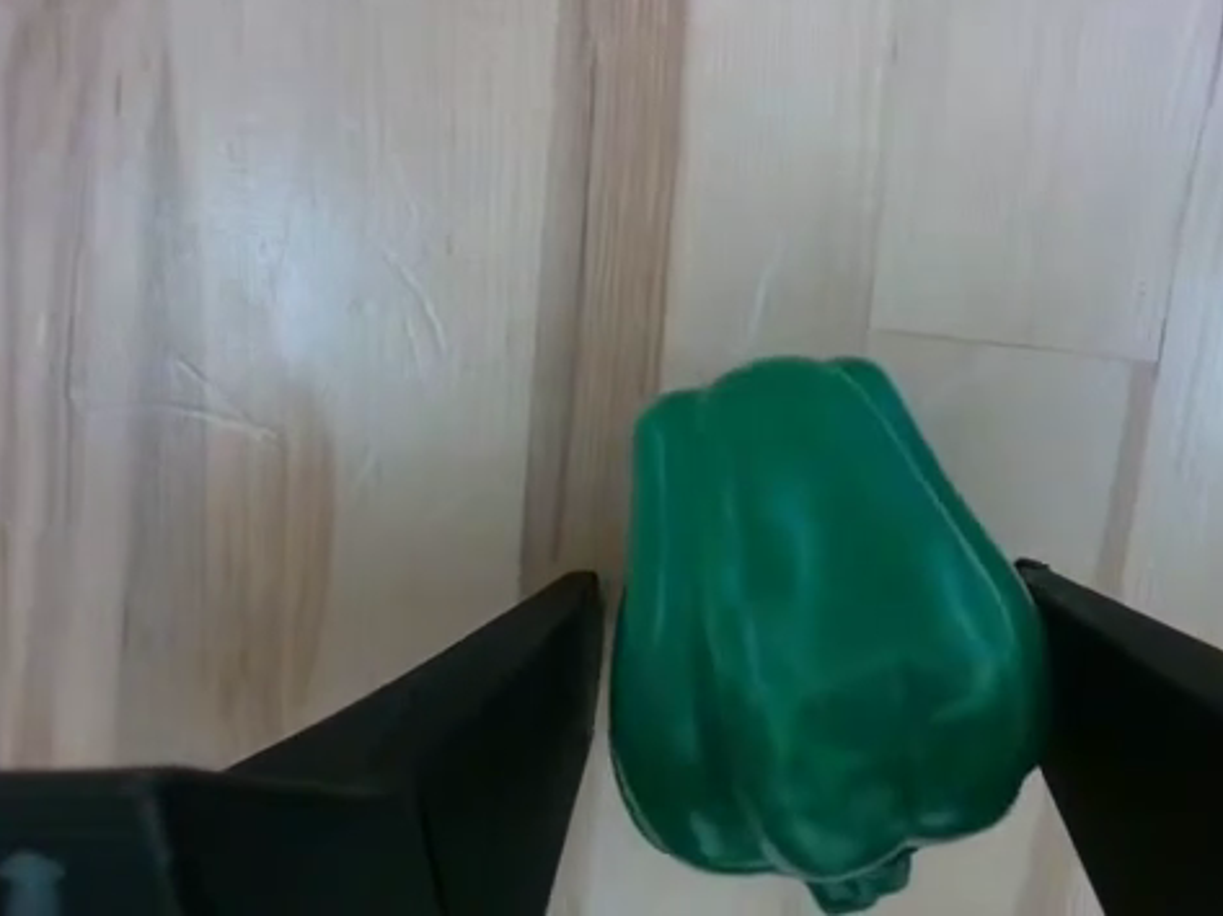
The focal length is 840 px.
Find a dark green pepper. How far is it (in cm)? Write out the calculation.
Position in the image: (818, 635)
Opposite edges: (619, 635), (1040, 635)
Size in the image = 1040 - 619 = 421 px
Physical size: about 4.2 cm
Depth = focal length * physical size / size in the image = 840 * 4.2 / 421 = 8.4 cm
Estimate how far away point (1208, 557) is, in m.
0.13
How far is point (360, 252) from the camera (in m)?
0.10
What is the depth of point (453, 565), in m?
0.11
